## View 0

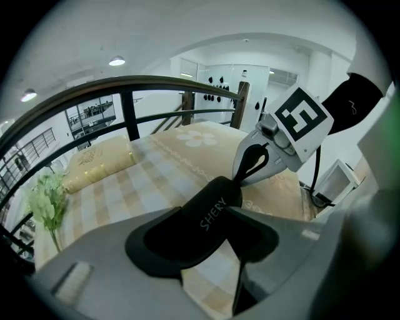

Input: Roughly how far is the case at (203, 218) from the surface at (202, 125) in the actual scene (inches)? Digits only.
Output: 21.3
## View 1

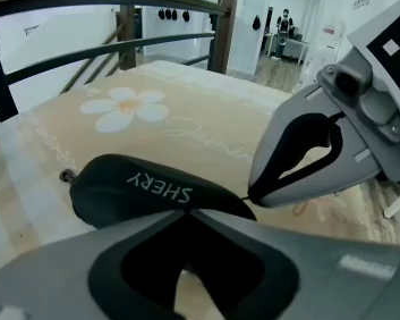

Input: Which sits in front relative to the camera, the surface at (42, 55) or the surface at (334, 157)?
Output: surface at (334, 157)
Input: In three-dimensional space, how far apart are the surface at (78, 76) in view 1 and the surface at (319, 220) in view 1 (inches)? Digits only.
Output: 88.1
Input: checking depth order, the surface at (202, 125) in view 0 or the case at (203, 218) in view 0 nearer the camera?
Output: case at (203, 218) in view 0
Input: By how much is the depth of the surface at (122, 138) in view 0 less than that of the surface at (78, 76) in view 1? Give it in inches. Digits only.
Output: 49.2
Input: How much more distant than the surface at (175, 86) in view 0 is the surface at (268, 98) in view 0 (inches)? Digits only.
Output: 95.9
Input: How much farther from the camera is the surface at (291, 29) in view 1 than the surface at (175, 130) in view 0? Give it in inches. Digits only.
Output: 116.3
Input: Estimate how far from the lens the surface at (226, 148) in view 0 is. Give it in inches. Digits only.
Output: 13.6
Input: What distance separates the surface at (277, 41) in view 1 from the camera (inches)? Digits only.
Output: 144.4
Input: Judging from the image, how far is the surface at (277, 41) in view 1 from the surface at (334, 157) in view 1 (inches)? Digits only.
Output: 201.0
